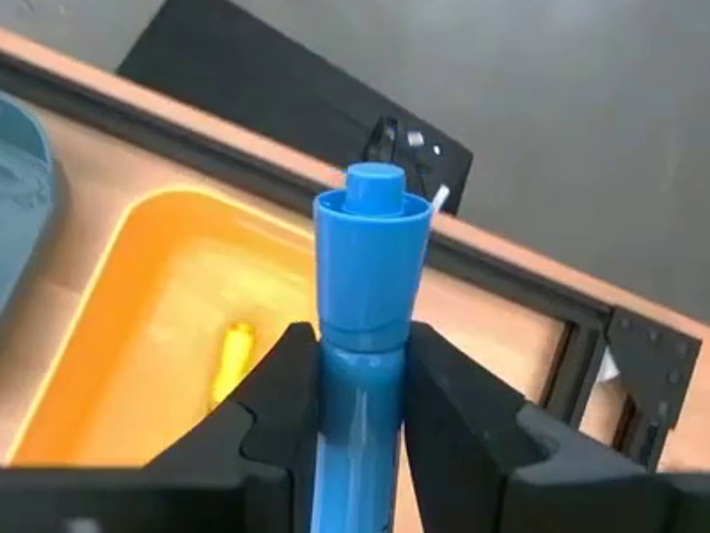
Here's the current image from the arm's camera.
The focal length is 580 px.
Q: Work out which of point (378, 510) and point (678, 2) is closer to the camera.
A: Point (378, 510).
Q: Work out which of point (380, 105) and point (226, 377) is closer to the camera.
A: Point (226, 377).
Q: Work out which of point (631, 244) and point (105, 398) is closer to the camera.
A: Point (105, 398).
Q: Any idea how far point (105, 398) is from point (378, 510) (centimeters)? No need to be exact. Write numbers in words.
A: Twenty-eight centimetres.
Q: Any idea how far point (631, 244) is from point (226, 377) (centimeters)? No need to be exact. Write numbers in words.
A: One hundred nineteen centimetres.
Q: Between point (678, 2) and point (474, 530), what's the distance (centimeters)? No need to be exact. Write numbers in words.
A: One hundred sixty-five centimetres.
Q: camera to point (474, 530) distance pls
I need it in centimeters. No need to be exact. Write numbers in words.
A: Seven centimetres.
